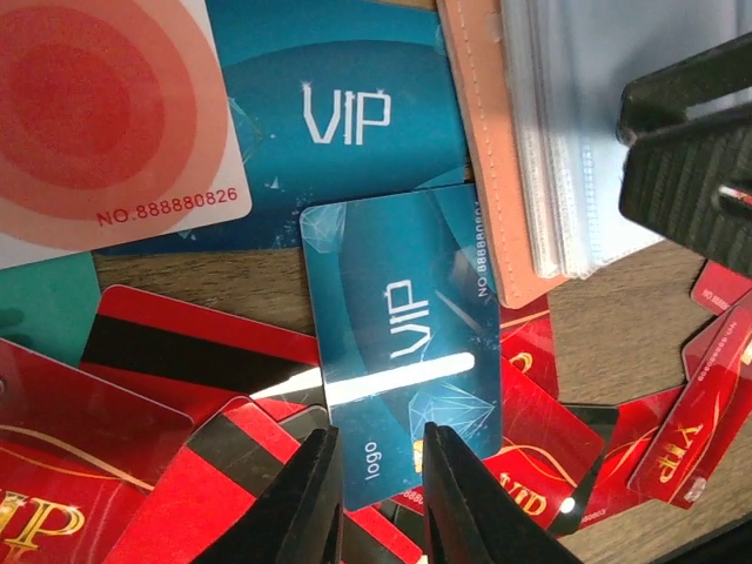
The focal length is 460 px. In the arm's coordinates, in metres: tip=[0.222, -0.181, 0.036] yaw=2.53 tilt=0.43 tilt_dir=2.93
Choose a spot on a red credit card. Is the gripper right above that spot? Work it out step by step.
Red credit card: at (87, 445)
Spot straight below the gripper: (342, 393)
Offset right in the picture ≈ -0.057 m
Offset up in the picture ≈ 0.000 m
Picture right, in the arm's axes = (cos(yaw), sin(yaw)) = (cos(2.53), sin(2.53)) = (-0.819, 0.574)
Picture up, in the arm's axes = (-sin(yaw), cos(yaw)) = (-0.574, -0.819)
Move = offset right × picture right + offset up × picture up = -0.057 × (-0.819, 0.574) + 0.000 × (-0.574, -0.819) = (0.047, -0.033) m
Target = tip + move = (0.222, -0.181) + (0.047, -0.033) = (0.269, -0.214) m
Distance to move = √(0.047² + (-0.033)²) = 0.057 m
Lined up (within 0.02 m)? 0.057 ≥ 0.02, so no
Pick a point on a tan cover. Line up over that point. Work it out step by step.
Tan cover: at (474, 40)
Spot straight below the gripper: (342, 393)
Offset right in the picture ≈ 0.034 m
Offset up in the picture ≈ 0.086 m
Picture right, in the arm's axes = (cos(yaw), sin(yaw)) = (cos(2.53), sin(2.53)) = (-0.819, 0.574)
Picture up, in the arm's axes = (-sin(yaw), cos(yaw)) = (-0.574, -0.819)
Move = offset right × picture right + offset up × picture up = 0.034 × (-0.819, 0.574) + 0.086 × (-0.574, -0.819) = (-0.077, -0.051) m
Target = tip + move = (0.222, -0.181) + (-0.077, -0.051) = (0.145, -0.232) m
Distance to move = √((-0.077)² + (-0.051)²) = 0.092 m
Lined up to begin with (within 0.02 m)? 0.092 ≥ 0.02, so no
